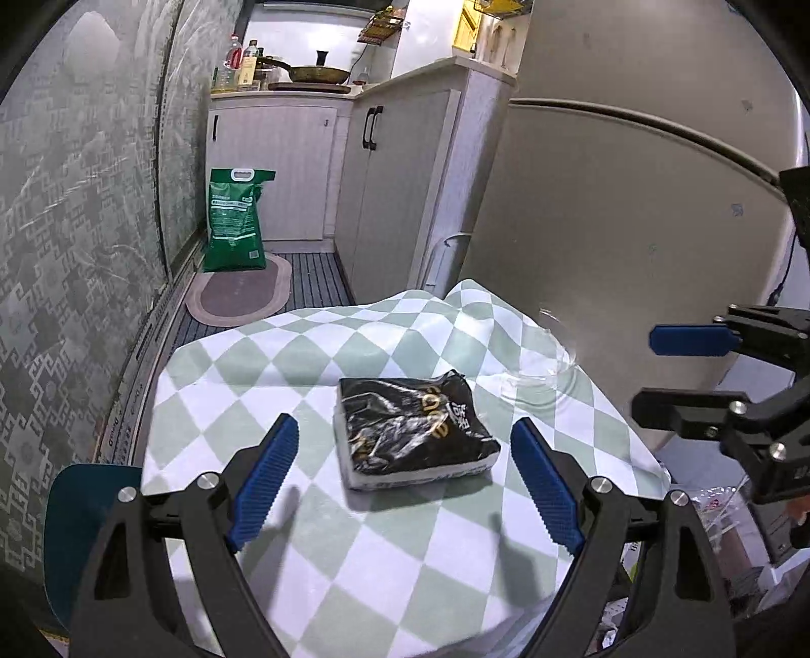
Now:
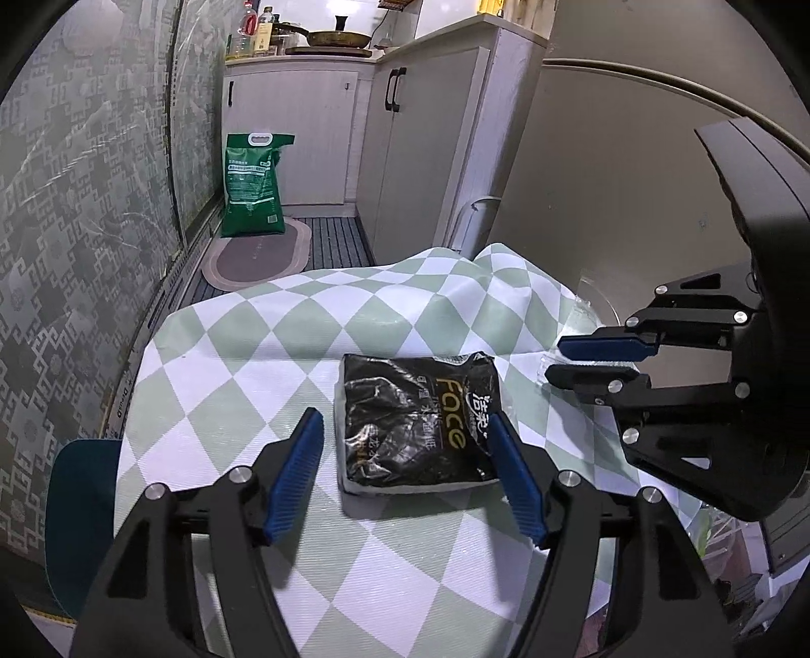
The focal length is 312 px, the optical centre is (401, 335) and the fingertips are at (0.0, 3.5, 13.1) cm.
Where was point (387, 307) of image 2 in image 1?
[367, 341]
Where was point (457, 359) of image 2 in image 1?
[431, 378]
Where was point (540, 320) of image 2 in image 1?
[503, 346]
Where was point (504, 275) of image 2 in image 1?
[471, 309]
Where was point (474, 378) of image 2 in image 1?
[449, 389]
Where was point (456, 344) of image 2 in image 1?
[429, 369]
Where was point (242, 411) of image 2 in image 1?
[249, 427]
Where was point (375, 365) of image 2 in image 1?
[366, 383]
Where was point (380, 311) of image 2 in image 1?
[362, 344]
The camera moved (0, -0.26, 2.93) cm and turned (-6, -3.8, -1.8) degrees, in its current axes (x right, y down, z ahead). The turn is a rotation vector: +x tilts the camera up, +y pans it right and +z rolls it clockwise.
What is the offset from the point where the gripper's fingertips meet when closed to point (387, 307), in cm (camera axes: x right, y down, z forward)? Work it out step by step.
Same point in image 1: (367, 341)
Lens distortion: small
Without the rotation = (367, 341) rotated by (6, 3.8, 1.8) degrees = (388, 308)
Shift in x = 388 − 387 = 1 px, too small to triangulate
Depth ≈ 16.6 cm
Right of the camera = (x − centre x) × depth ÷ focal length = (387 − 401) × 16.6 ÷ 312 = -0.7 cm
Down from the camera = (y − centre y) × depth ÷ focal length = (307 − 335) × 16.6 ÷ 312 = -1.5 cm
Offset = (right, down, depth) − fingertips = (-0.7, -1.5, 16.6) − (0.0, 3.5, 13.1) = (-0.7, -5.0, 3.5) cm
Between the fingers? no
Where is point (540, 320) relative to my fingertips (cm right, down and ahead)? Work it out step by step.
Same point in image 1: (503, 346)
Lens distortion: too large to triangulate
Depth ≈ 18.8 cm
Right of the camera ≈ 9.0 cm
Down from the camera ≈ -1.0 cm
Offset = (right, down, depth) − fingertips = (9.0, -1.0, 18.8) − (0.0, 3.5, 13.1) = (9.0, -4.5, 5.7) cm
Between the fingers? no
